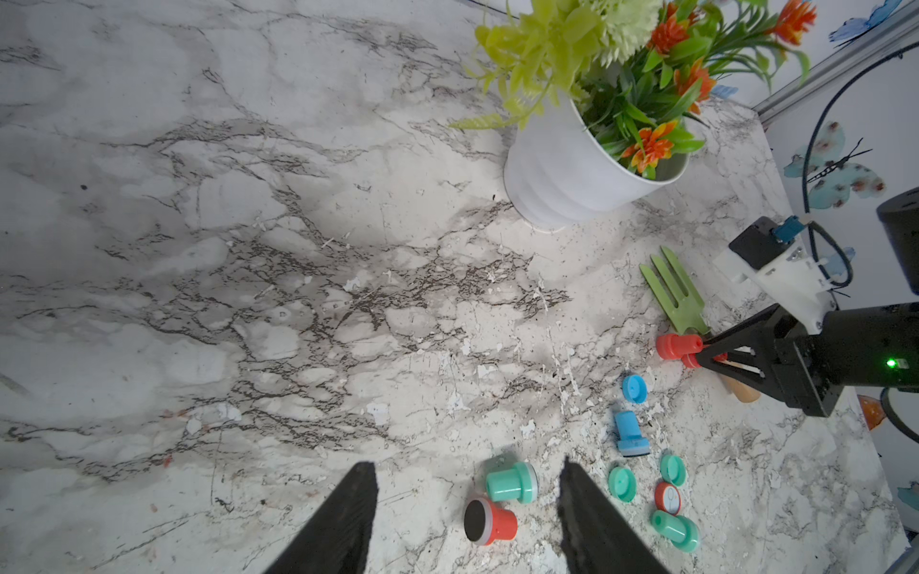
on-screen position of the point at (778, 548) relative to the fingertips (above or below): below
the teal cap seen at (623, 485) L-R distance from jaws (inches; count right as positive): +5.8
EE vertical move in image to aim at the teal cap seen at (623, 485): down
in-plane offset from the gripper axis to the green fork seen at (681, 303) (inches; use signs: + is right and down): +10.2, +3.8
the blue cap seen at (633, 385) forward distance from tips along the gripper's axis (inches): 7.4
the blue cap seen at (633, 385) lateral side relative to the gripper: right
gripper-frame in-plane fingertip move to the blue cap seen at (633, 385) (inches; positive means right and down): +6.8, +5.4
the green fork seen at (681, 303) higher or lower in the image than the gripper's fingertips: higher
